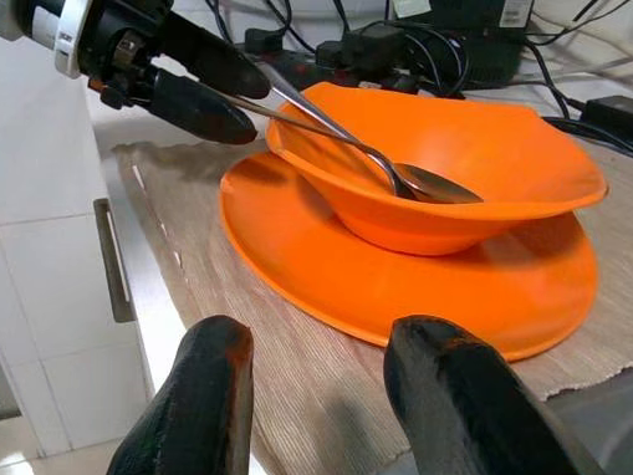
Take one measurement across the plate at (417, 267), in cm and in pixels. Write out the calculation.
Physical size ~ 19.1 cm
Edges: (225, 229), (592, 303)
Apparent size = sqrt((592 - 225)**2 + (303 - 229)**2) = 374 px
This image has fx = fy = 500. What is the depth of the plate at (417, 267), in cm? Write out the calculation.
Distance from the camera = focal length * physical size / apparent size = 500 * 19.1 / 374 = 25.5 cm
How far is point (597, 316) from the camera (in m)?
0.244
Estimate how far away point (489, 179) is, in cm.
31.7
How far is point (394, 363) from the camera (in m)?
0.099
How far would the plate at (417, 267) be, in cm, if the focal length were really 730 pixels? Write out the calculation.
Distance from the camera = focal length * physical size / apparent size = 730 * 19.1 / 374 = 37.3 cm
